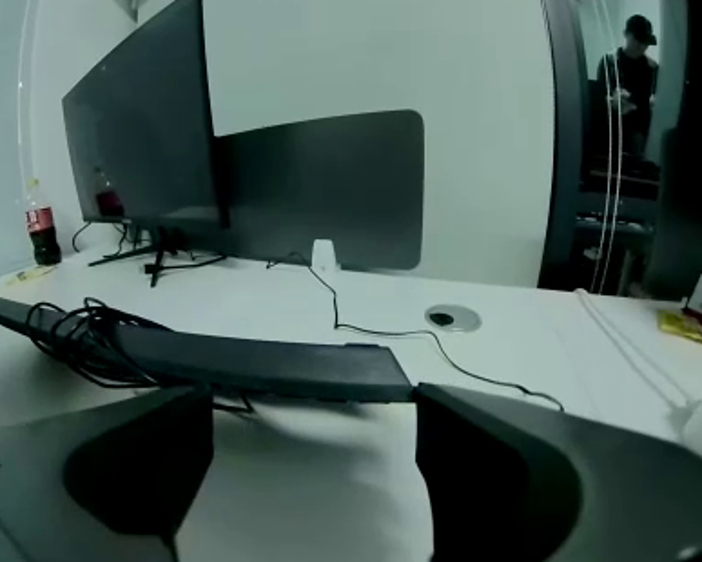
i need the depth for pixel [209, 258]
That's 55.0 cm.

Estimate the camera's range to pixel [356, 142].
Around 37.6 cm.

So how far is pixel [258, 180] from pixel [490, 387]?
Around 45.3 cm, point to point.

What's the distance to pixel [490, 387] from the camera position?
About 22.1 cm from the camera.

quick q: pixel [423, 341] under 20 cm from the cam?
No.

